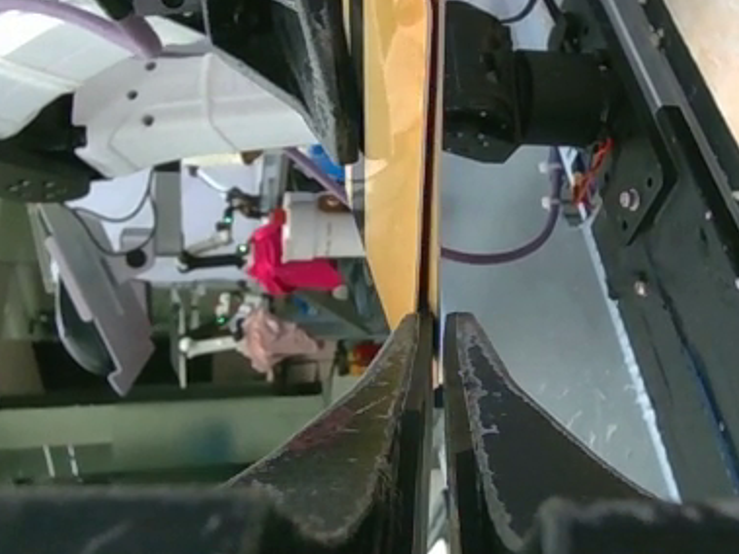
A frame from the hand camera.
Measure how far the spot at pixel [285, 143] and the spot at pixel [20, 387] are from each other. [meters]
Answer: 5.163 m
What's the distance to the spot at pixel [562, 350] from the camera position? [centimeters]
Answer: 63.4 cm
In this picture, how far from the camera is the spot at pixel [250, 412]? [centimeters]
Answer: 548.7 cm
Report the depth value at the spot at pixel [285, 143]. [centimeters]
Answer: 53.1 cm
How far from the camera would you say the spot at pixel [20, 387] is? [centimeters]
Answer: 524.6 cm
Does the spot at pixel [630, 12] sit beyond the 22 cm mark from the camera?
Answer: yes
